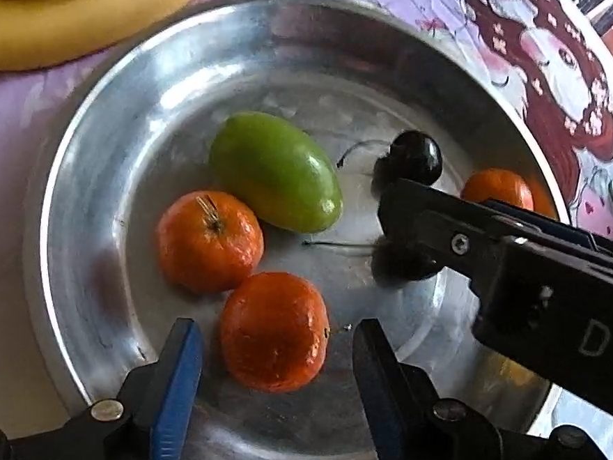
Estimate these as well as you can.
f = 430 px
A vertical line sweeps across the photo from left to right. Which does it reach last, the green fruit at (262, 159) or the dark cherry at (413, 155)?
The dark cherry.
Were the wrist camera rolled upside down about its lens axis, would the tangerine at (274, 328) show up to the left or right of the dark cherry at (413, 155)?
Right.
With depth measured from the camera, does `depth(the tangerine at (274, 328)) < depth(the dark cherry at (413, 155))` hold?
Yes.
If you ran a tape measure from the lens to each object, which of the tangerine at (274, 328) or the dark cherry at (413, 155) would give the smaller reading?
The tangerine.
